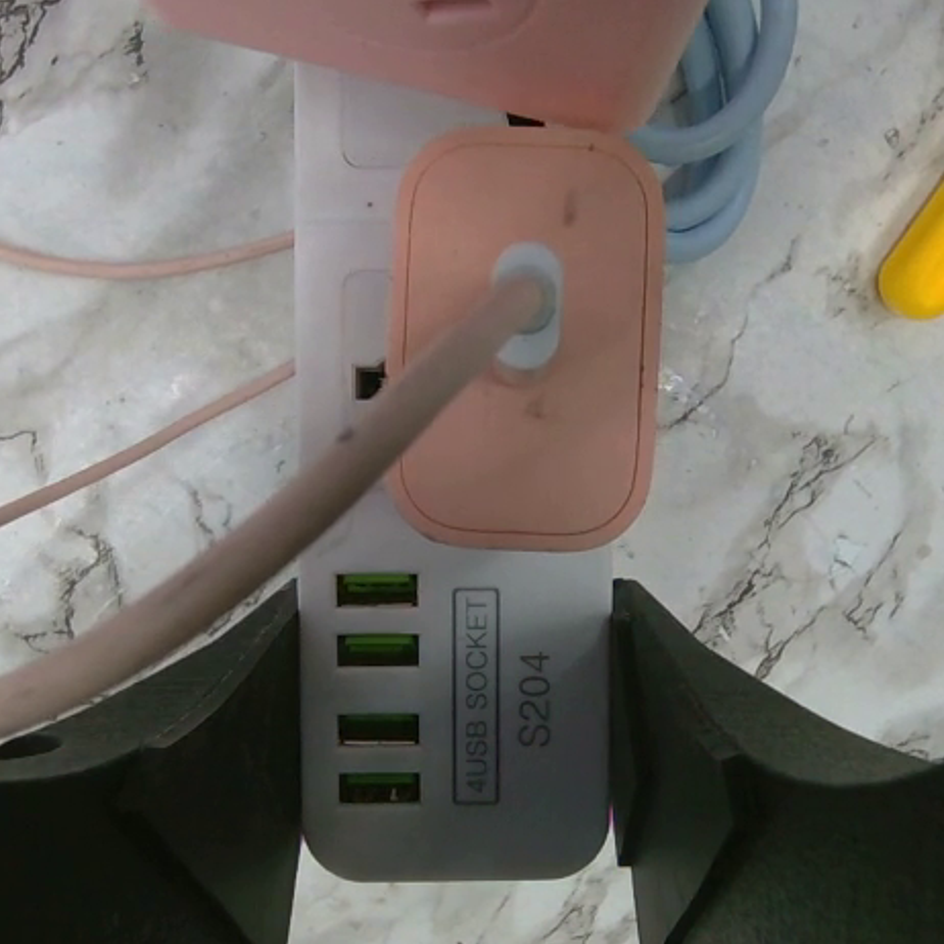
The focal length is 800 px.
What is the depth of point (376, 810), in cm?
12.4
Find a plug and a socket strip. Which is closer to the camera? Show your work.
Plug: pixel (536, 464), depth ≈ 8.3 cm
Socket strip: pixel (454, 661), depth ≈ 12.3 cm
Depths: 8.3 < 12.3
Closer: plug
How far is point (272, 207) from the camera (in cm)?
17.2
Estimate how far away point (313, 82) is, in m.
0.12
